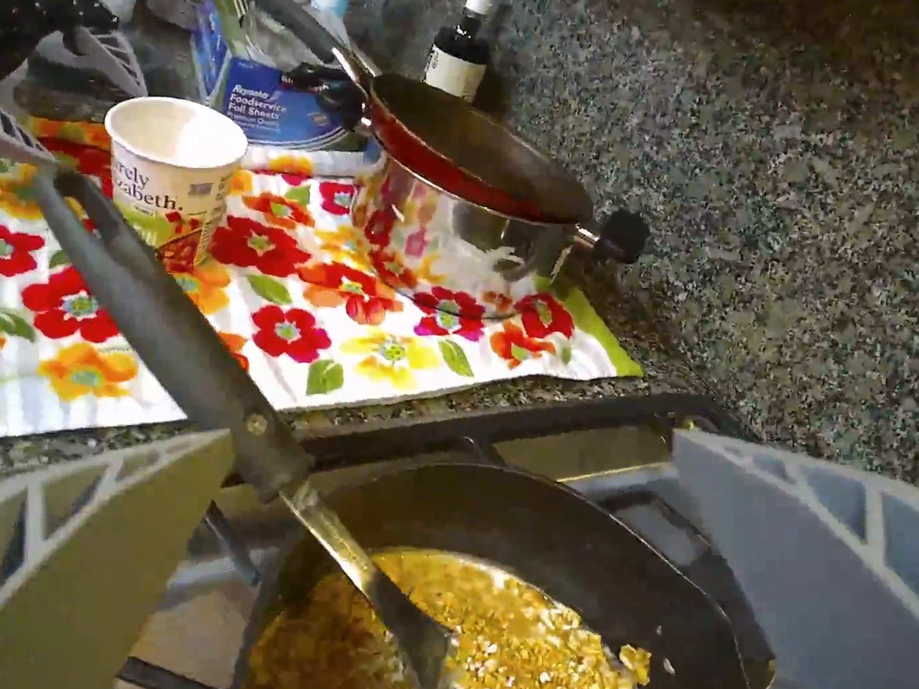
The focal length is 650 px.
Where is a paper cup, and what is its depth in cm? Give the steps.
Pixel: (159, 126)
Opposite edges: (112, 161), (225, 202)
Span in pixels = √((225 − 112)² + (202 − 161)²) = 120 px
True span ≈ 7.4 cm
Depth = focal length × true span / span in pixels = 650 × 7.4 / 120 = 40.1 cm
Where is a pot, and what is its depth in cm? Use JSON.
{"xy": [522, 522], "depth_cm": 23.3}
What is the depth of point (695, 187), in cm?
60.5
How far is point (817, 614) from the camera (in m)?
0.070
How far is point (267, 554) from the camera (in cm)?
27.9
